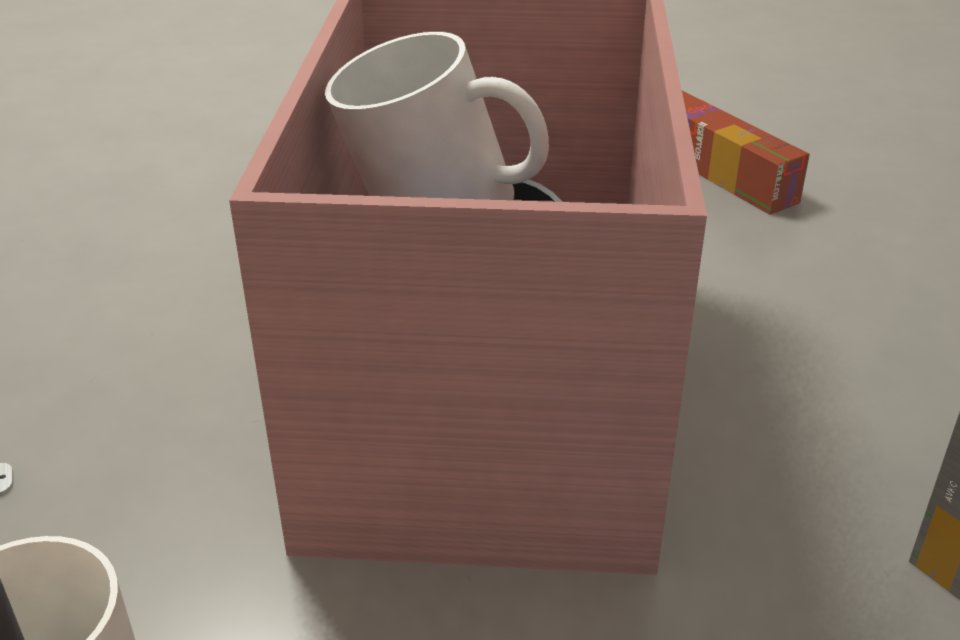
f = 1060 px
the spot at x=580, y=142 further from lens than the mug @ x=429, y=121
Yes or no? yes
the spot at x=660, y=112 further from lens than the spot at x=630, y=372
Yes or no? yes
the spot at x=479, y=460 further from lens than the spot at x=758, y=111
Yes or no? no
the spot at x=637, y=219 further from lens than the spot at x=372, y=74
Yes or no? no
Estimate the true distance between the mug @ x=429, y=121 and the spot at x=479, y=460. 17.5 cm
